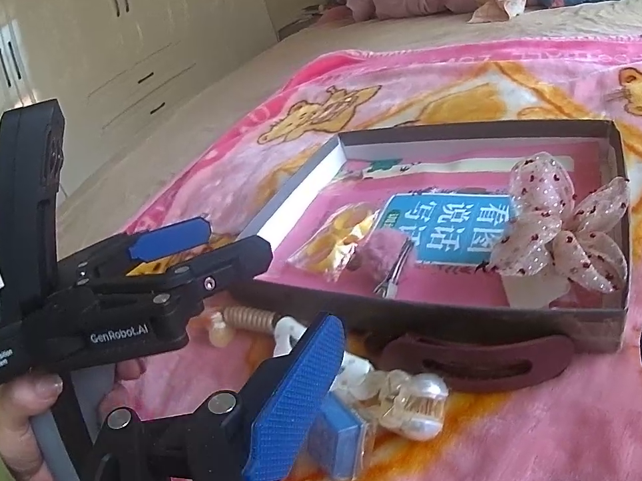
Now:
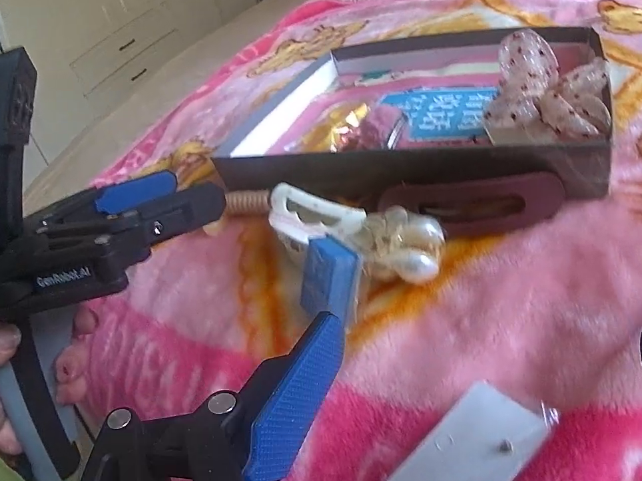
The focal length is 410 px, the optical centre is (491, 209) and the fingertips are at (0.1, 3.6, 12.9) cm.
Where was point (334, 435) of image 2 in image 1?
out of view
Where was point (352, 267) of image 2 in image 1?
[356, 434]
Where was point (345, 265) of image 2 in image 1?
[349, 434]
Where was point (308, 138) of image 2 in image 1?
[311, 249]
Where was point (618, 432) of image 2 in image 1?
out of view
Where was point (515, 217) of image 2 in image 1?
[521, 377]
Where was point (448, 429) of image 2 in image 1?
out of view
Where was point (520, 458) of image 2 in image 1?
out of view
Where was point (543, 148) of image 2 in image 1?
[554, 313]
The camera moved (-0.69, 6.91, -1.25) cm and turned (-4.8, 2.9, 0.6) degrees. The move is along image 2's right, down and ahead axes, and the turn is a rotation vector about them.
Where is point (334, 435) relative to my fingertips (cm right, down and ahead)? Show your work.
Match in image 1: out of view, so can't triangulate
Depth by eye ≈ 15.5 cm
Right of the camera ≈ -7.1 cm
Down from the camera ≈ 10.2 cm
From the fingertips = (right, down, depth) - fingertips = (-7.1, 10.2, 15.5) - (0.1, 3.6, 12.9) = (-7.2, 6.6, 2.6) cm
Would closing now pinch that exact spot? no
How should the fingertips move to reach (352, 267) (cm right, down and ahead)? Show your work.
Match in image 1: (356, 434)
Lens distortion: too large to triangulate
Depth by eye ≈ 18.9 cm
Right of the camera ≈ -6.7 cm
Down from the camera ≈ 2.8 cm
From the fingertips = (right, down, depth) - fingertips = (-6.7, 2.8, 18.9) - (0.1, 3.6, 12.9) = (-6.8, -0.8, 6.0) cm
Would closing now pinch that exact spot? no
